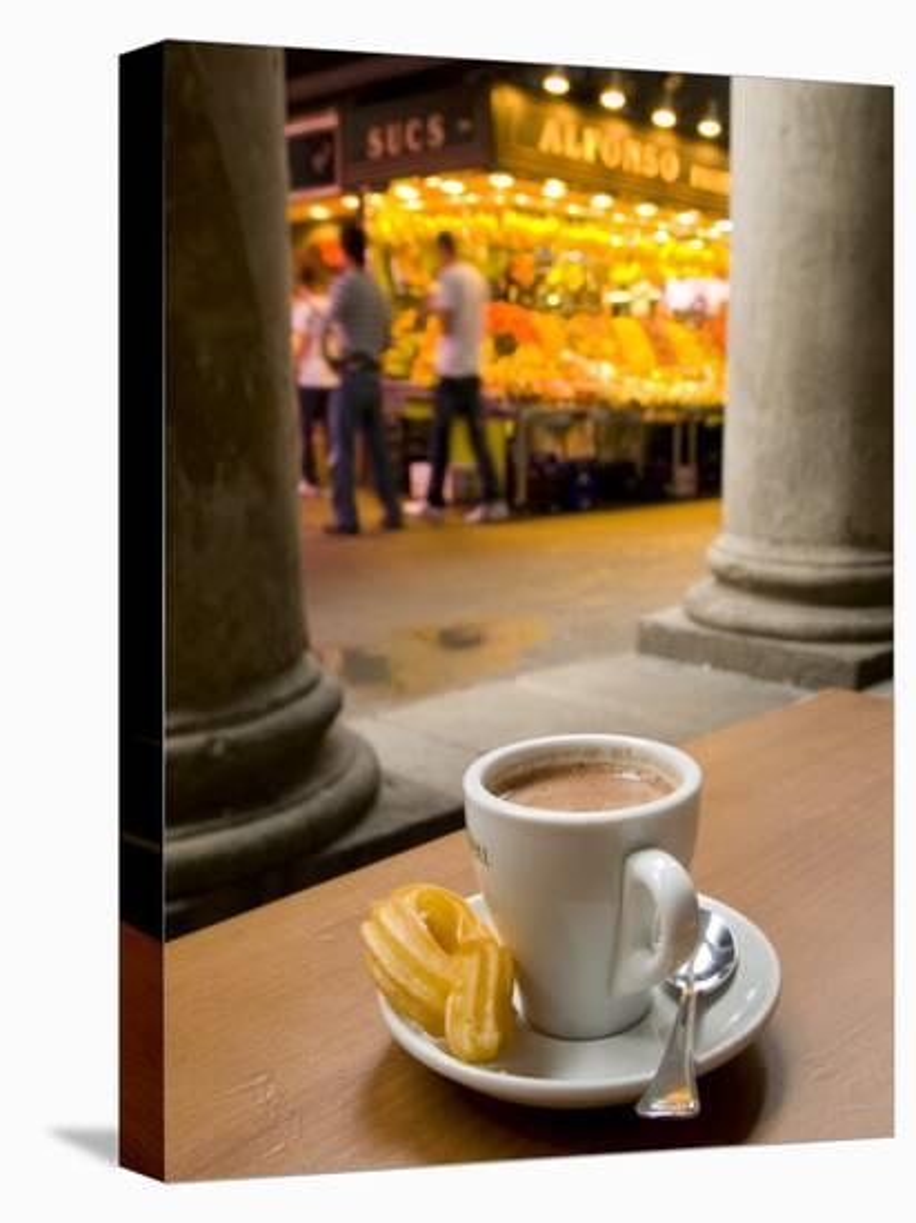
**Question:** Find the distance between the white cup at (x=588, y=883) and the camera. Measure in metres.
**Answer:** About 0.686m

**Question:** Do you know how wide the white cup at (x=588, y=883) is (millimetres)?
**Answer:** About 73mm

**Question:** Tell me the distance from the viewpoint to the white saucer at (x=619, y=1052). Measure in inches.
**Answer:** About 27.8in

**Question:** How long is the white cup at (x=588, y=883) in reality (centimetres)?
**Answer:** About 10.7cm

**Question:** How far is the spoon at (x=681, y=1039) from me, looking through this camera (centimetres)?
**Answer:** About 68.8cm

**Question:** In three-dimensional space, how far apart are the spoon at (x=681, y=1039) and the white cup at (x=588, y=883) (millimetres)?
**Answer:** About 64mm

